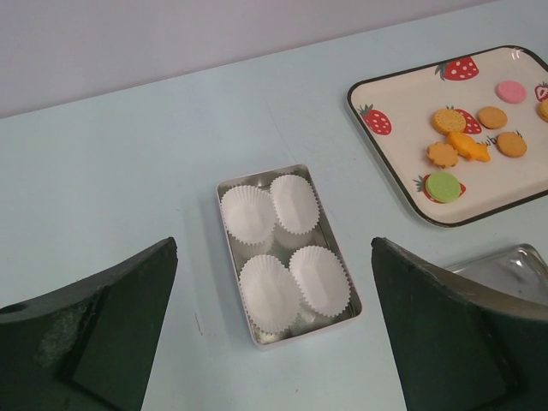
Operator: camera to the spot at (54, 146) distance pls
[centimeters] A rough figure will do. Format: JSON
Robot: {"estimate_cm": 47}
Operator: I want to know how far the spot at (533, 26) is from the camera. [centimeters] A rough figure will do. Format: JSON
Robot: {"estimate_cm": 62}
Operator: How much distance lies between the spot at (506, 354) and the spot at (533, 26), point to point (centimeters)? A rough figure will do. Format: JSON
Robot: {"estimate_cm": 79}
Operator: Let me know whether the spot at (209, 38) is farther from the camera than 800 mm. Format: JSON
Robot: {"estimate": false}
